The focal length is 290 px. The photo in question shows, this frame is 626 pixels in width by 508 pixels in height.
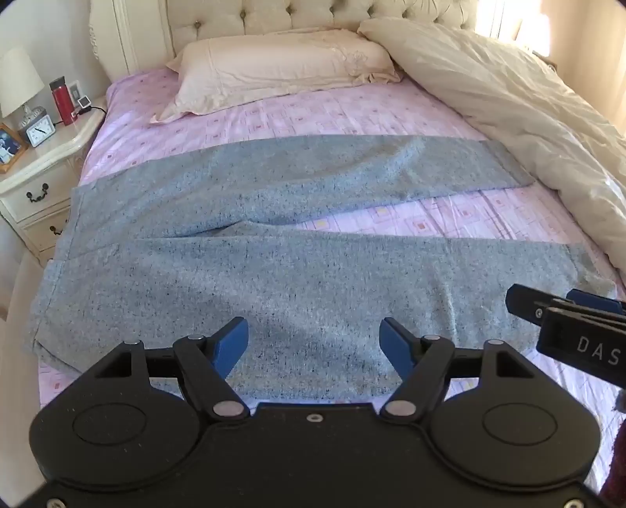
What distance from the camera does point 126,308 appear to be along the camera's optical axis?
0.274 metres

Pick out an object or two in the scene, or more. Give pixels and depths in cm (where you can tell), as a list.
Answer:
- nightstand (43,172)
- cream duvet (528,129): 46.0 cm
- pillow (274,70): 61.2 cm
- pink patterned sheet (274,113): 55.5 cm

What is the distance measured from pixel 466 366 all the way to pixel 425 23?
3.520 feet

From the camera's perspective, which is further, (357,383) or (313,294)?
(313,294)

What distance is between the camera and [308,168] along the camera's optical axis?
42.0cm

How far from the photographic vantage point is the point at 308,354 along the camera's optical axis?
25.6 centimetres

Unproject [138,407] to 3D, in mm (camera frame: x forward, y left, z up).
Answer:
(54, 43, -36)

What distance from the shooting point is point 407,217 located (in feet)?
1.222

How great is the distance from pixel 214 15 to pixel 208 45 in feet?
0.725

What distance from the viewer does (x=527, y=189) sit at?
1.410 feet

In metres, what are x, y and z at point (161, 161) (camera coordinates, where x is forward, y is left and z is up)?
(0.423, 0.259, 0.159)

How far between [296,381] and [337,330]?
6.2 cm

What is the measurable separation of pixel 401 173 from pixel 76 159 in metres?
0.870

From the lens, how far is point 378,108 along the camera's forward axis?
1.891 ft

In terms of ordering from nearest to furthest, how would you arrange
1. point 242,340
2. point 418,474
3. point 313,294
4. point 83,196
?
1. point 418,474
2. point 242,340
3. point 313,294
4. point 83,196

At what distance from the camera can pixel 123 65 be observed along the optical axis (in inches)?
27.33

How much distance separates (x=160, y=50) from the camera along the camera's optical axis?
2.366 ft

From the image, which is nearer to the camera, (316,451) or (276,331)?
(316,451)
